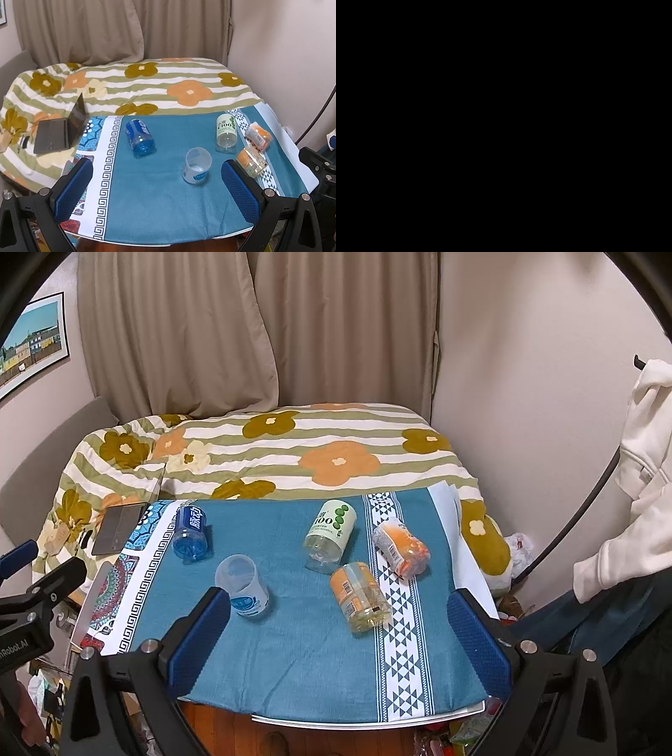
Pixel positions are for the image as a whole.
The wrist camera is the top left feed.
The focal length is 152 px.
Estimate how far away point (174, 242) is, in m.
0.24
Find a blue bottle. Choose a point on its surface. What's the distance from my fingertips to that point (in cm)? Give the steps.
Where the fingertips would meet: at (158, 157), depth ≈ 13.1 cm
Blue bottle: at (139, 134), depth ≈ 41.3 cm
Ahead = object depth - fingertip depth = 41.3 - 13.1 = 28.2 cm
Right of the fingertips ≈ -5.0 cm
Down from the fingertips ≈ 0.9 cm
Total distance = √(ahead² + right² + down²) = √(28.2² + (-5.0)² + 0.9²) = 28.7 cm
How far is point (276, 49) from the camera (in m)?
0.73
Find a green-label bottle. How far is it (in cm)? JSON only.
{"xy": [226, 129], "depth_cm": 41.4}
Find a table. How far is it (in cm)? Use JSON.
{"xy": [163, 237], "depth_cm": 25.5}
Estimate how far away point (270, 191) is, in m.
0.06
